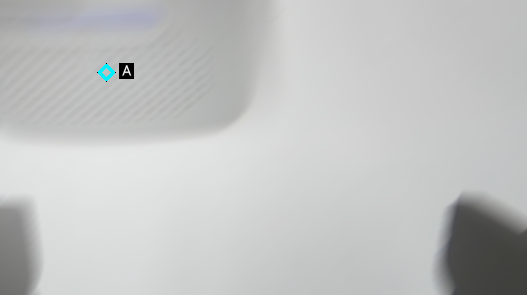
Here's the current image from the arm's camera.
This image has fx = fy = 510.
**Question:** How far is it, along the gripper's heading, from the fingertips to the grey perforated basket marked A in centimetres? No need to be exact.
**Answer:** around 26 centimeters

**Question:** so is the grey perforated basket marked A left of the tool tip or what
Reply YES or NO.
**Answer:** YES

